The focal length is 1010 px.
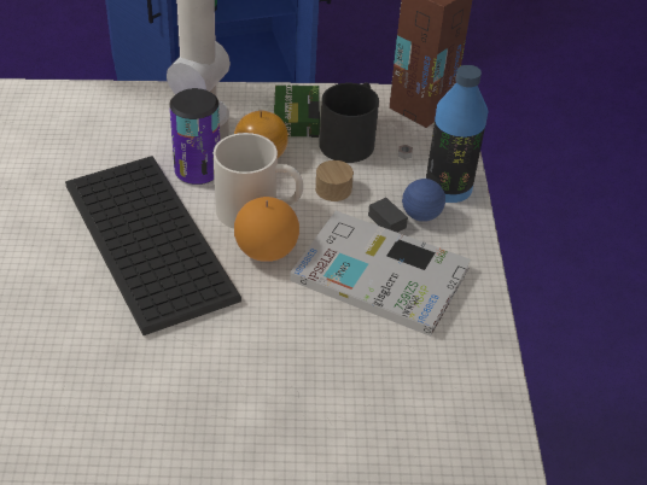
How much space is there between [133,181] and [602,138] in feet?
5.858

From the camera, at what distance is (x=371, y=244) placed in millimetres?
1308

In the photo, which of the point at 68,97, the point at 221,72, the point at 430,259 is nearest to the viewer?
the point at 430,259

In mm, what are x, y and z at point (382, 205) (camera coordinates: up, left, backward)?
(49, -78, -1356)

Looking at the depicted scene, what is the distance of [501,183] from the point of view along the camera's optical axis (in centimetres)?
267.5

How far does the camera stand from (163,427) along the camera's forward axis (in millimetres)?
1107

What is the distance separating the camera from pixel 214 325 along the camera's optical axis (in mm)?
1218

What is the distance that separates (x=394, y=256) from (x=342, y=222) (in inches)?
3.48

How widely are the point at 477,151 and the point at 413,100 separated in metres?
0.189

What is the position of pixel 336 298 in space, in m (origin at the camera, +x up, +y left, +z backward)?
(-0.070, -0.016, -1.258)

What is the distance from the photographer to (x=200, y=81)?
1.376 metres

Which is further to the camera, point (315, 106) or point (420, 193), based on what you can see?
point (315, 106)

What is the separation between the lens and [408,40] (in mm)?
1445

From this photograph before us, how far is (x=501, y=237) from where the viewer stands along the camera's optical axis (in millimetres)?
2531

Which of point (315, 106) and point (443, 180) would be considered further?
point (315, 106)

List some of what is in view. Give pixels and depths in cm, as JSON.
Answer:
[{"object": "book", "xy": [382, 272], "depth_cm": 127.3}, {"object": "cylinder", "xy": [333, 180], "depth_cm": 137.1}, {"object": "ball", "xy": [424, 199], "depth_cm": 132.7}, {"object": "box", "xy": [298, 109], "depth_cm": 148.8}]

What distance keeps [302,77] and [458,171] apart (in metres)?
1.495

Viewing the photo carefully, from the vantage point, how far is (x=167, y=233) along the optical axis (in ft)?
4.279
